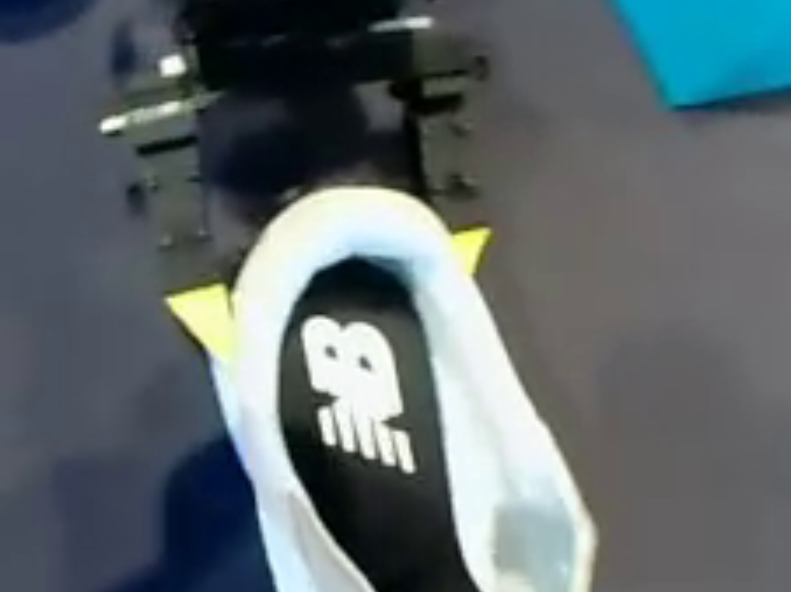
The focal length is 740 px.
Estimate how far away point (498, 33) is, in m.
0.326
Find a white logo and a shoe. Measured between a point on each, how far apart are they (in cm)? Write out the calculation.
White logo: pixel (348, 359), depth ≈ 26.0 cm
Shoe: pixel (425, 527), depth ≈ 26.2 cm
Difference across the image ≈ 6.6 cm
Depth difference = 26.2 - 26.0 = 0.2 cm
Total distance = sqrt(difference across the image^2 + depth difference^2) = sqrt(6.6^2 + 0.2^2) = 6.6 cm
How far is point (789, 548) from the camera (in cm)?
34.7
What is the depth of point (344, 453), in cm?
26.0
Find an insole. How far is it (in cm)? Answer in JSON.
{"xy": [362, 436], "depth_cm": 26.1}
